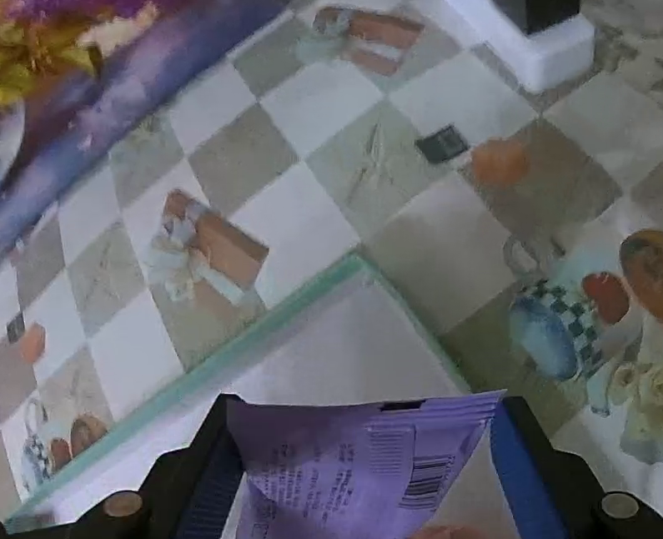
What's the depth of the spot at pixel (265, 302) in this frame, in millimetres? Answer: around 274 millimetres
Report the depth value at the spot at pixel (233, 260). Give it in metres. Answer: around 0.291 metres
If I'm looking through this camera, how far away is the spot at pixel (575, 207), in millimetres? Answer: around 233 millimetres
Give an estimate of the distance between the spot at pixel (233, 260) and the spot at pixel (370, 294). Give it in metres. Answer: around 0.089 metres
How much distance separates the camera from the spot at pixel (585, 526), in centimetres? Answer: around 7.1 centimetres
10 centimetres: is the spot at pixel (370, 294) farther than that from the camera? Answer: yes
